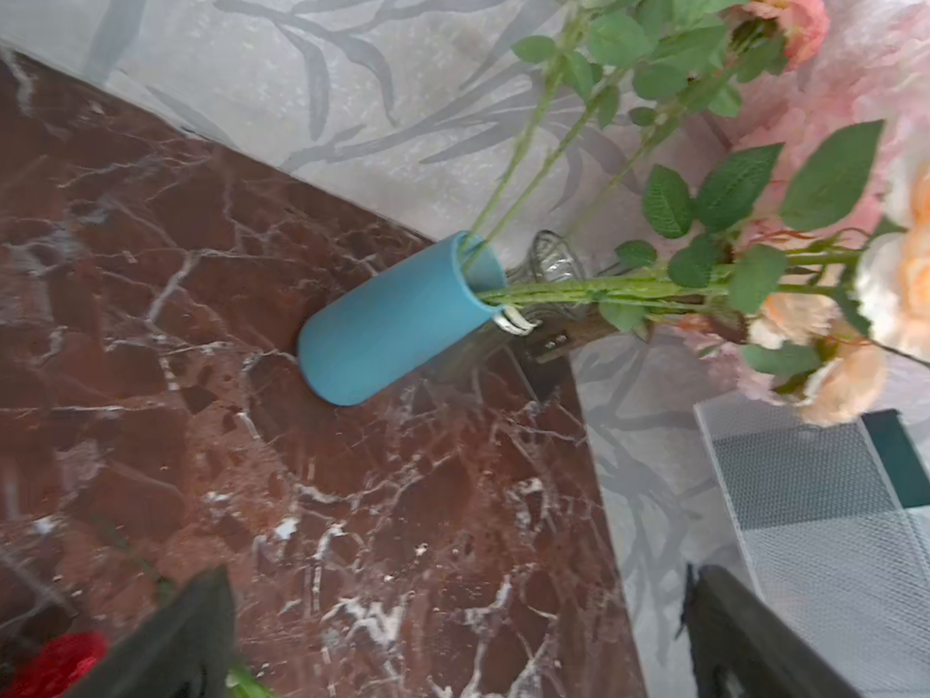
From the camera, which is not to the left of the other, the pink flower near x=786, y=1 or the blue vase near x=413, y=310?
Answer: the pink flower
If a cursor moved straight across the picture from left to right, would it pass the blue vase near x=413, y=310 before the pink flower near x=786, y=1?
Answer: yes
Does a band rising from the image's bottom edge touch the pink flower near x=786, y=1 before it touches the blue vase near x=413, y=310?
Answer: no
